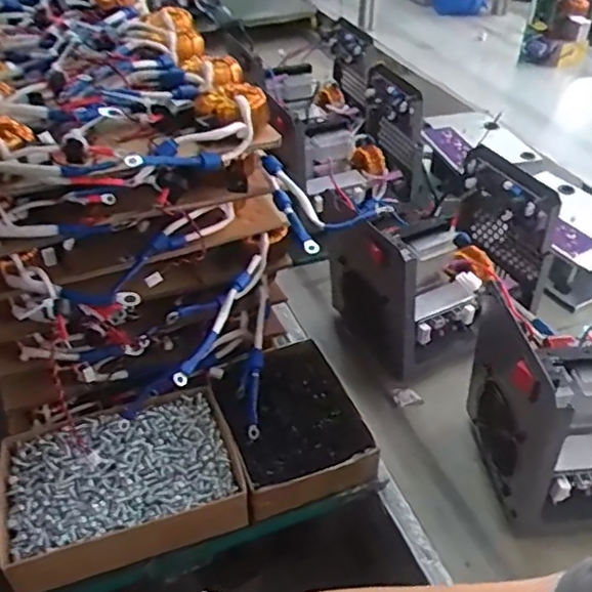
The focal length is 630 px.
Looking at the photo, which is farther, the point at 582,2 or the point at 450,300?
the point at 582,2

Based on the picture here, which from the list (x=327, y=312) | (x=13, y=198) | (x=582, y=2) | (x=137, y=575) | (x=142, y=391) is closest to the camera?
(x=13, y=198)

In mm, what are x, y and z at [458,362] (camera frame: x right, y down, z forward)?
(189, 77, 731)

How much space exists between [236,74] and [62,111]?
17.4 centimetres

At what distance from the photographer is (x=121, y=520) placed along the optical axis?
0.55 metres

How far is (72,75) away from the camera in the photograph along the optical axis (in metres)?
0.58

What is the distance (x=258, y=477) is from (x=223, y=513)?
0.05m

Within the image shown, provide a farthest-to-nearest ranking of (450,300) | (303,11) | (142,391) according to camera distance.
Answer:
(303,11) > (450,300) > (142,391)

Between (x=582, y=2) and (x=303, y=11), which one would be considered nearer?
(x=582, y=2)

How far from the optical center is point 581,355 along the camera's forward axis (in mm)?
584

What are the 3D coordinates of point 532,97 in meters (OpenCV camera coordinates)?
(0.607, -0.510, 1.611)

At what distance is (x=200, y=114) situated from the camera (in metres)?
0.56

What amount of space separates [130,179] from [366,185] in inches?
20.13

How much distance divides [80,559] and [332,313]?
1.448 ft

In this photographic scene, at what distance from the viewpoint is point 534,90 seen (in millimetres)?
1601

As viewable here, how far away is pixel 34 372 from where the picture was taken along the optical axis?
0.61 metres

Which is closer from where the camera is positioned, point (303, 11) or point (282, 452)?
point (282, 452)

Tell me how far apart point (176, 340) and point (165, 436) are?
0.10 metres

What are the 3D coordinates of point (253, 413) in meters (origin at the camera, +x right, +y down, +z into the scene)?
(-0.042, 0.116, 0.619)

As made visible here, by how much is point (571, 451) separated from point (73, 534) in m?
0.45

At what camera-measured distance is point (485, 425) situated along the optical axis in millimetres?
600

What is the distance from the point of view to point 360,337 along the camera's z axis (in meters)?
0.76

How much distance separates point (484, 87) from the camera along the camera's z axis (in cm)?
185.8
